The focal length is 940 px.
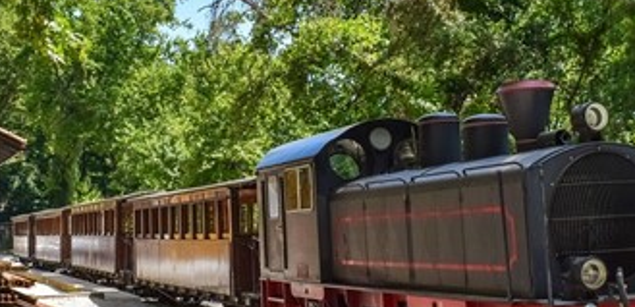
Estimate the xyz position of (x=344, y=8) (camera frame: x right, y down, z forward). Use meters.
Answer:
(0.84, -4.56, 29.63)

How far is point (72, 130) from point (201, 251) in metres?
35.0

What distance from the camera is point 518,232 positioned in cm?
901

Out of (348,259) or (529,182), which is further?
(348,259)

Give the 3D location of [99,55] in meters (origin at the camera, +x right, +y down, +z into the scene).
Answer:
(-12.02, -5.42, 51.02)

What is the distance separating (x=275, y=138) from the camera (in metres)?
30.1

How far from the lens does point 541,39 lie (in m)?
24.6

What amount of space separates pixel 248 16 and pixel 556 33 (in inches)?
402

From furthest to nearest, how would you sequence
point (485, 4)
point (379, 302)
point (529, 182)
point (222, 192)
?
point (485, 4) → point (222, 192) → point (379, 302) → point (529, 182)

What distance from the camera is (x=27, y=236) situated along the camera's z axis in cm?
4496

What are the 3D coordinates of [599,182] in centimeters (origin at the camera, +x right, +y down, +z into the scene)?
(271, 28, 927)

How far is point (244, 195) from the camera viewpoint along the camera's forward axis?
16715mm

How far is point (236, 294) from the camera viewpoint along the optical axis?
54.6 ft

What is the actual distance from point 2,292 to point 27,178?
57.3 metres

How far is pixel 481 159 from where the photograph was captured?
35.6 ft

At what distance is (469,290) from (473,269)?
0.83 ft

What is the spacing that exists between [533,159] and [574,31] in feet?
52.9

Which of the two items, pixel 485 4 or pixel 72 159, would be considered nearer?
pixel 485 4

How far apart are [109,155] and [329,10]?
114ft

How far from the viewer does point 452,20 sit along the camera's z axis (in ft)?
78.7

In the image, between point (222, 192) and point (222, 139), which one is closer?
point (222, 192)

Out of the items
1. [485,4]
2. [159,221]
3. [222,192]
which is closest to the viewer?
[222,192]

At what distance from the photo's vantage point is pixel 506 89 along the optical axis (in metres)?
10.4
